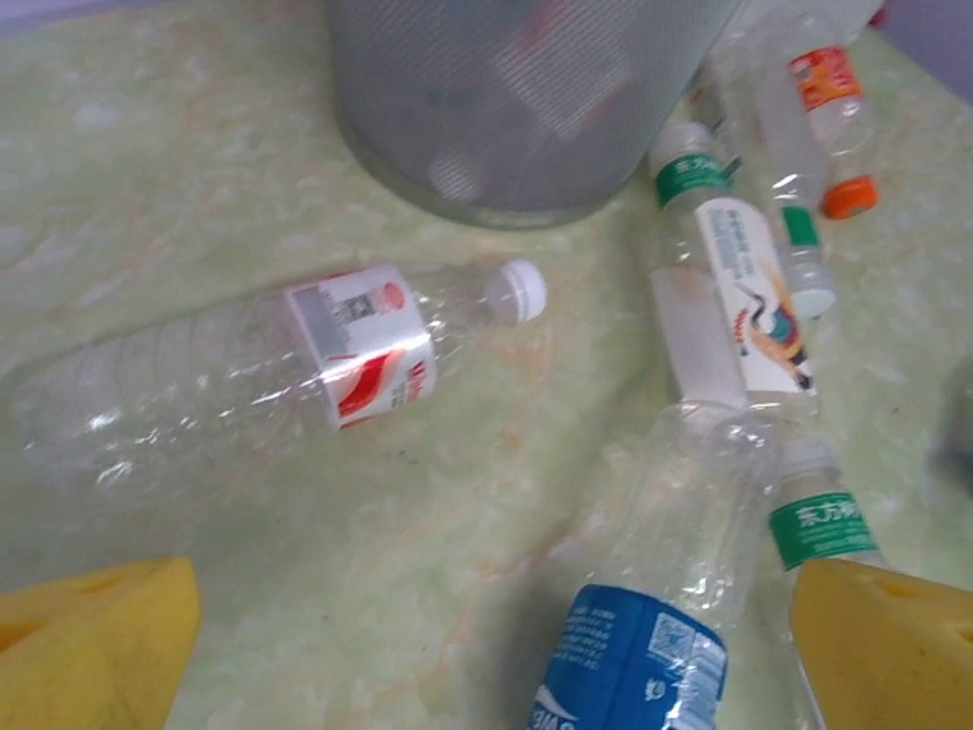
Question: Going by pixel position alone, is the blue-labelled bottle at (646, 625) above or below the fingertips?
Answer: below

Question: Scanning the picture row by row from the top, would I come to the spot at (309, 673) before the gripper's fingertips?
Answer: no

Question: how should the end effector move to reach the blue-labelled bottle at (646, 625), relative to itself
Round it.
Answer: 2 inches right, 4 inches down and 3 inches forward

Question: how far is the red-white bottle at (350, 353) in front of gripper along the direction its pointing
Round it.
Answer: 6 inches

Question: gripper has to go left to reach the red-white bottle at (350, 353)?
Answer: yes

